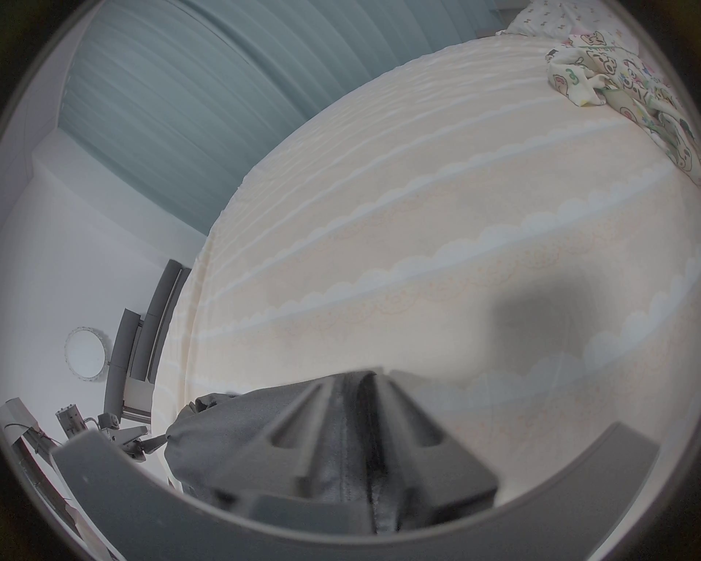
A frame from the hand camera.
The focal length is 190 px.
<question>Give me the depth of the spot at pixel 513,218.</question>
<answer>9.1 centimeters</answer>
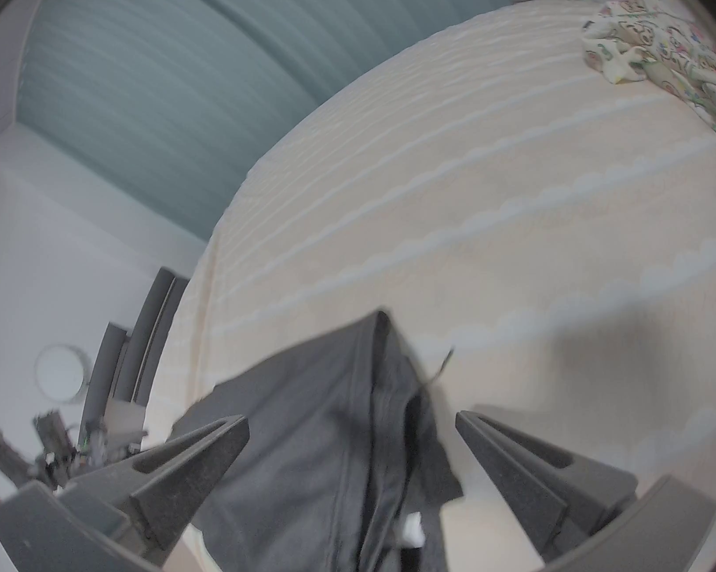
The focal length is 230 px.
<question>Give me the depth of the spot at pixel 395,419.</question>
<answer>10.4 centimeters</answer>
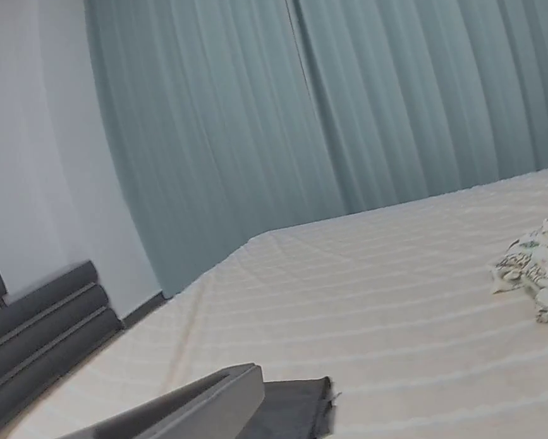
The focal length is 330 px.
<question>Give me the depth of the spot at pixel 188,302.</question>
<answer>114.4 centimeters</answer>
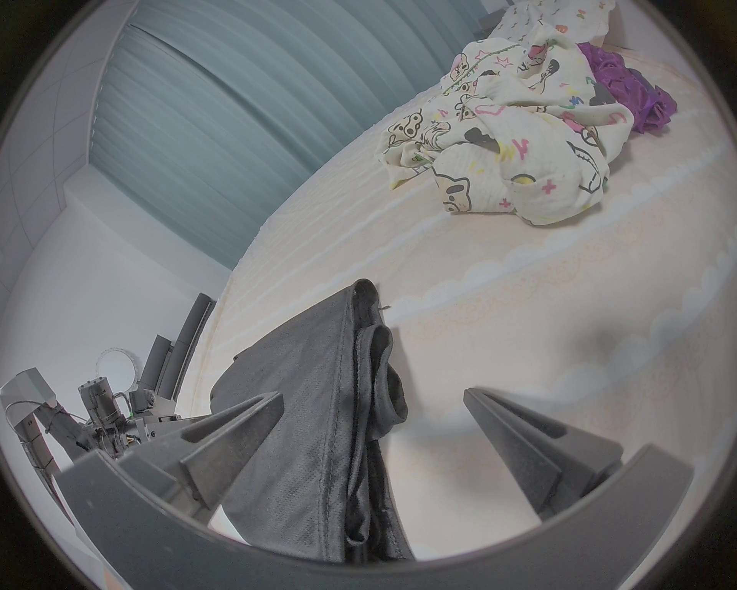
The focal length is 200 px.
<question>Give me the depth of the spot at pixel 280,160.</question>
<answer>123.6 centimeters</answer>
